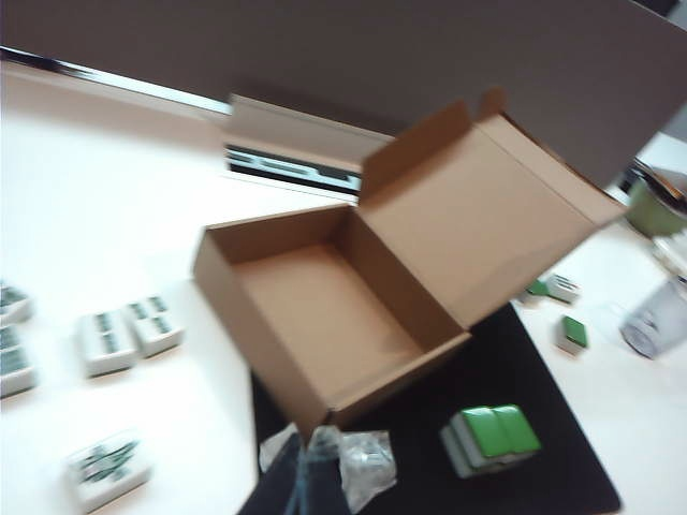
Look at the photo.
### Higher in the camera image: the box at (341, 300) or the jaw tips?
the box at (341, 300)

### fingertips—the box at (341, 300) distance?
16.8 inches

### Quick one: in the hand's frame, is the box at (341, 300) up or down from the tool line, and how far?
8.4 inches down

